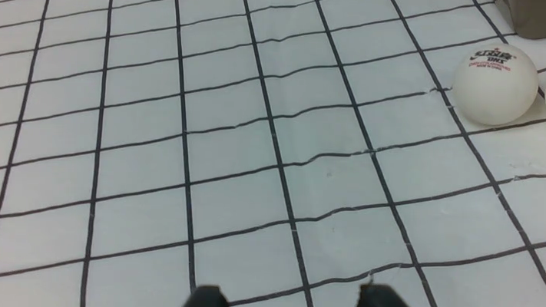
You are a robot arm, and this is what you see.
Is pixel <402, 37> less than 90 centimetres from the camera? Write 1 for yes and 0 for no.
1
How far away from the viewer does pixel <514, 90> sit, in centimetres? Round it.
32
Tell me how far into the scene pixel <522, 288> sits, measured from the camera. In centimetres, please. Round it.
27
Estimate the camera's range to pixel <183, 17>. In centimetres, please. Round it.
47
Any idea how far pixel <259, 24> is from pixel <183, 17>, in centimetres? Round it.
6
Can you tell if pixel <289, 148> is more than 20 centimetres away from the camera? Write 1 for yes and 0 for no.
1
